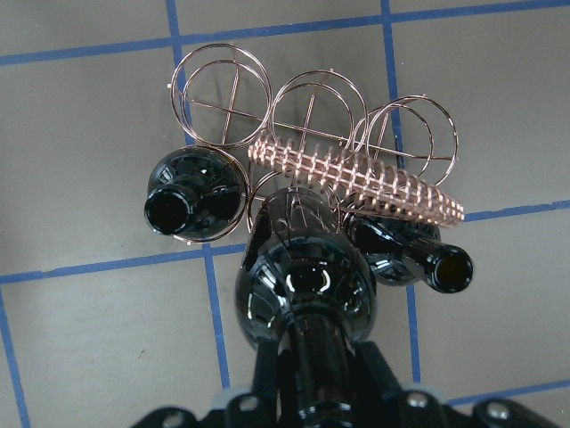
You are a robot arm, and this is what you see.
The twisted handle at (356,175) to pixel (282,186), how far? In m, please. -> 0.307
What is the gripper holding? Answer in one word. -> Bottle
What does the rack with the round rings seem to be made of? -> Copper-coloured metal wire
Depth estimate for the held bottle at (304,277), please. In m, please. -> 0.184
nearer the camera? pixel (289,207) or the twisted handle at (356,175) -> twisted handle at (356,175)
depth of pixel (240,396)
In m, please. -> 0.114
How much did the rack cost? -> Can't tell from the photo
